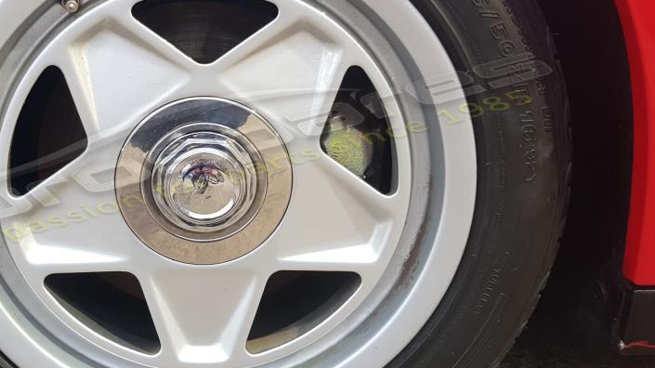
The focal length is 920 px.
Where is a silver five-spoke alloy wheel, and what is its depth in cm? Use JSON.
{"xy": [202, 176], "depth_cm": 76.3}
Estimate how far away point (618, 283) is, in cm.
78.9
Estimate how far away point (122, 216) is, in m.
0.777
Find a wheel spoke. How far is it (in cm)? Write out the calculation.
Position in the image: (69, 223)
Endpoints: (4, 224), (124, 223)
Apparent span = sqrt((124 - 4)^2 + (224 - 223)^2) = 120 px
Physical span: about 10.2 cm
Distance = focal length * physical span / apparent span = 920 * 10.2 / 120 = 78.2 cm
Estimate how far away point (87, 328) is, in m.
0.802
